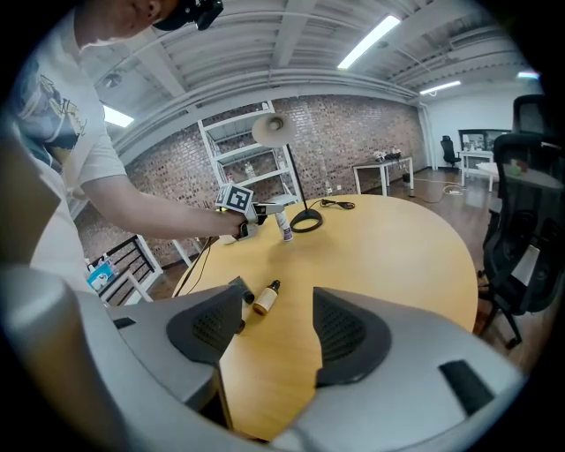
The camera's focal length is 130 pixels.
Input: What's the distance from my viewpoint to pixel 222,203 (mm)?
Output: 318 mm
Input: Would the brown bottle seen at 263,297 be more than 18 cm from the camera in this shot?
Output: Yep
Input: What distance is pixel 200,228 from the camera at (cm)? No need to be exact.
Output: 31 cm
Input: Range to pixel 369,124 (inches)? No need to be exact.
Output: 96 in
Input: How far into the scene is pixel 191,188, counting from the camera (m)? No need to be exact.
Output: 2.15 m
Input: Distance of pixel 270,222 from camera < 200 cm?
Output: Yep
